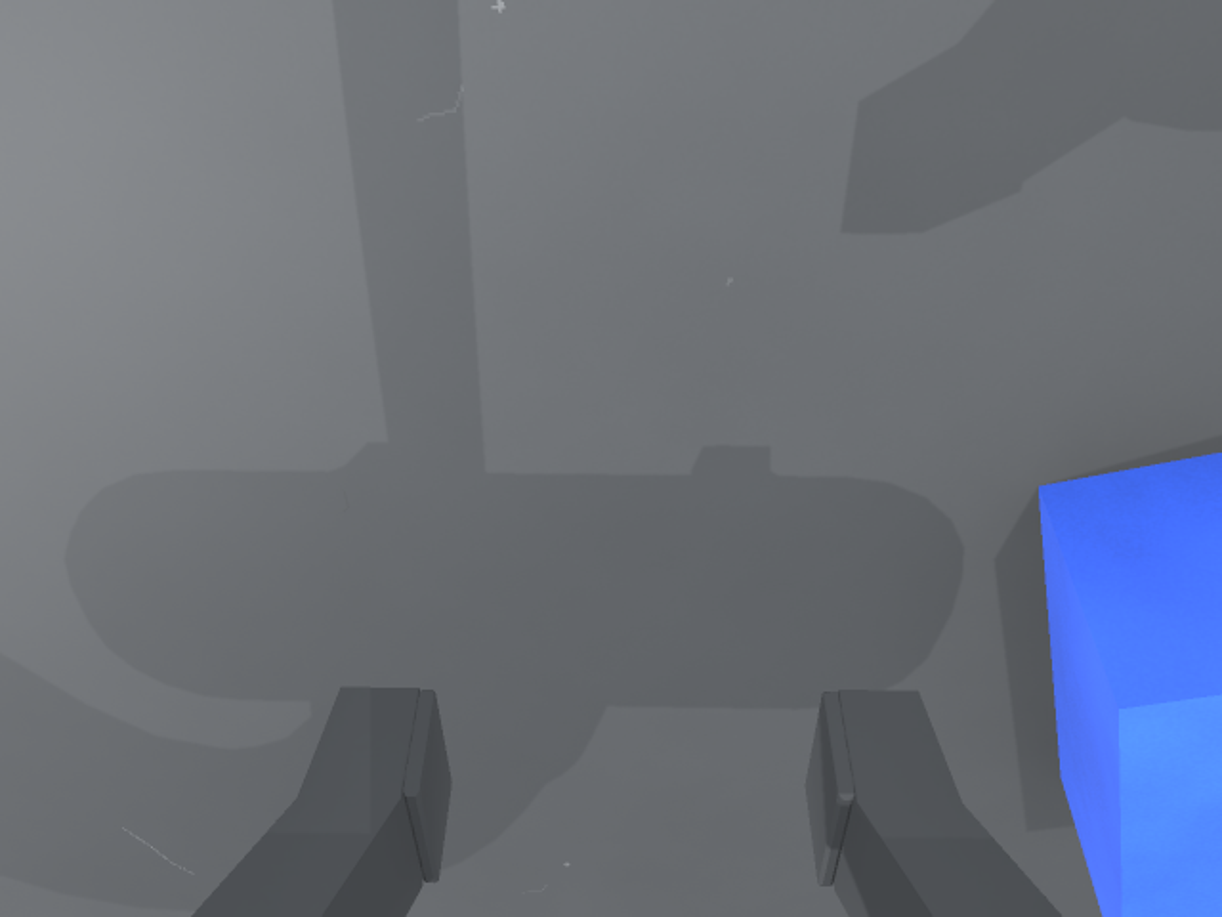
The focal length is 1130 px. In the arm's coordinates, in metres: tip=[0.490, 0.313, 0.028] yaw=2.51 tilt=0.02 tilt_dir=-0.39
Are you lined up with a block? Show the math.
Block: pixel (1140, 679)
Where the gripper would land: (637, 366)
Gap right in the picture ≈ 0.082 m
Gap up in the picture ≈ -0.026 m
Picture right, in the arm's axes = (cos(yaw), sin(yaw)) = (cos(2.51), sin(2.51)) = (-0.807, 0.590)
Picture up, in the arm's axes = (-sin(yaw), cos(yaw)) = (-0.590, -0.807)
Move = gap right × picture right + gap up × picture up = 0.082 × (-0.807, 0.590) + (-0.026) × (-0.590, -0.807) = (-0.051, 0.069) m
Target = tip + move = (0.490, 0.313) + (-0.051, 0.069) = (0.439, 0.382) m
Distance to move = √((-0.051)² + 0.069²) = 0.086 m
Lined up (within 0.02 m)? 0.086 ≥ 0.02, so no
